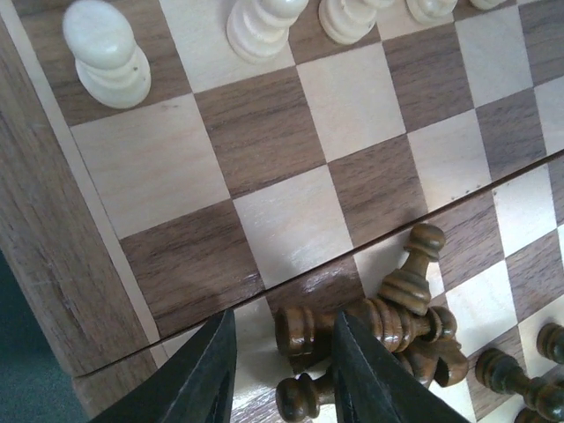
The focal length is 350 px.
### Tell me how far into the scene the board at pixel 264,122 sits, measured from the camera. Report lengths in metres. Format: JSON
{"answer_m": 0.097}

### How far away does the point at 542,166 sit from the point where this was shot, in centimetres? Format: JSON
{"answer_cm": 13.4}

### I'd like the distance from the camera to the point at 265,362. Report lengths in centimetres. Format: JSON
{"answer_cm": 10.3}

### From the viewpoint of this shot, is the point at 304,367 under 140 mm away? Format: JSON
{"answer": true}

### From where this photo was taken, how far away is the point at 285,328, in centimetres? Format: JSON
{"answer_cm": 9.4}

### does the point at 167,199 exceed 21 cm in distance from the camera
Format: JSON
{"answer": false}

